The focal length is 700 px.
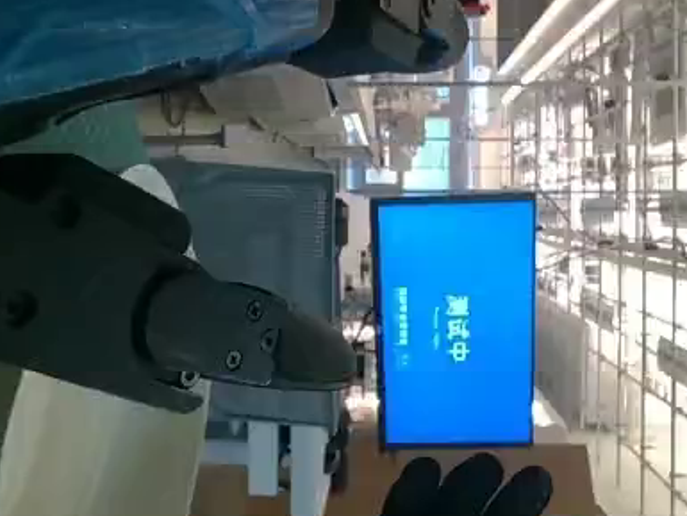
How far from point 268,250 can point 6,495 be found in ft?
3.02

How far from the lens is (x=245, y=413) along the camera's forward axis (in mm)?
1266

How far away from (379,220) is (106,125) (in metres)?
1.13

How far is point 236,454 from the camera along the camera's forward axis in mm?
1453

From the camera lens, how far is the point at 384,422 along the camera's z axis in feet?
5.28

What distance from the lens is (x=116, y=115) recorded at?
459 mm

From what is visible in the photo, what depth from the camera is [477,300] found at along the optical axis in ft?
5.11

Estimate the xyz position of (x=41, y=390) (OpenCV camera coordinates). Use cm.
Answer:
(-15.1, 6.6, 35.5)

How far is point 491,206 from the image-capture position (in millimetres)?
1526

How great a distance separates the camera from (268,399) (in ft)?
4.12

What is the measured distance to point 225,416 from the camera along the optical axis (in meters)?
1.31

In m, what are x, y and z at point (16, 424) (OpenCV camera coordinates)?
(-0.152, 0.077, 0.330)

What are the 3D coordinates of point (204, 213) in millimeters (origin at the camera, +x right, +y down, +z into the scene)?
(-249, -81, 1253)

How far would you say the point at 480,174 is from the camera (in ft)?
18.70

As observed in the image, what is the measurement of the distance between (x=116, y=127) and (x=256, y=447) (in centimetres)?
105.2
